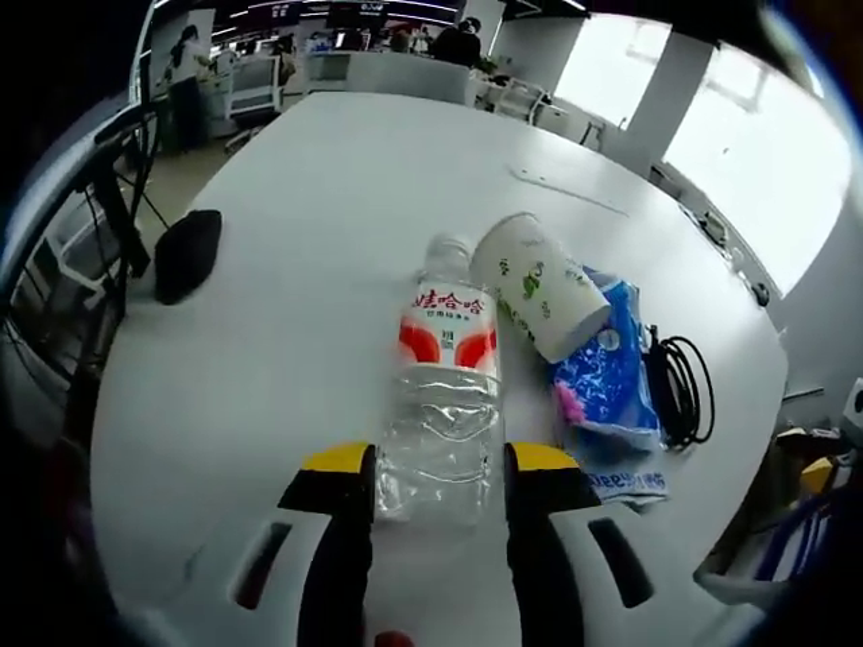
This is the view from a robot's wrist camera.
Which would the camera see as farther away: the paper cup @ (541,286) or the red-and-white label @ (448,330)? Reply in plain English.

Given the paper cup @ (541,286) and the red-and-white label @ (448,330), the farther one from the lens is the paper cup.

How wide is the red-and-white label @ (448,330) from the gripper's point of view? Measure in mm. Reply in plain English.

To fit around the red-and-white label @ (448,330), the fingers should spread 43 mm.

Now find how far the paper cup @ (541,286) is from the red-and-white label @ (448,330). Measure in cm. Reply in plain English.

Measured point to point, the red-and-white label @ (448,330) and the paper cup @ (541,286) are 7.4 cm apart.

